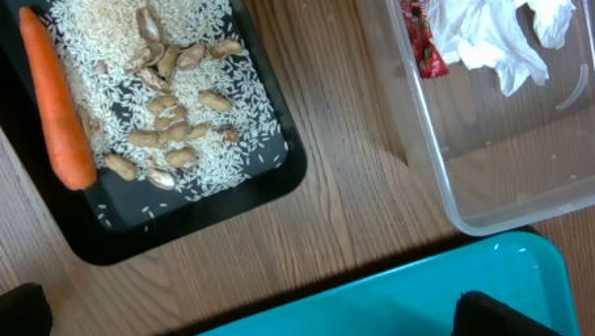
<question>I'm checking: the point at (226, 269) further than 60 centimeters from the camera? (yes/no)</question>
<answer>No.</answer>
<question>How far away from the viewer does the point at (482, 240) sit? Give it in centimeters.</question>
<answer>Somewhere near 38.2 centimeters.</answer>
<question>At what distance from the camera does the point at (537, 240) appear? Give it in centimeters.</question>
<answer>The depth is 38.4 centimeters.</answer>
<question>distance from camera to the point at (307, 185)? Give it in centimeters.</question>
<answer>Approximately 35.2 centimeters.</answer>
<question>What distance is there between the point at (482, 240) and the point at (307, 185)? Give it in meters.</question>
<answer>That's roughly 0.160 meters.</answer>
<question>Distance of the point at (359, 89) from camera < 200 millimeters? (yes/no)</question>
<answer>No.</answer>
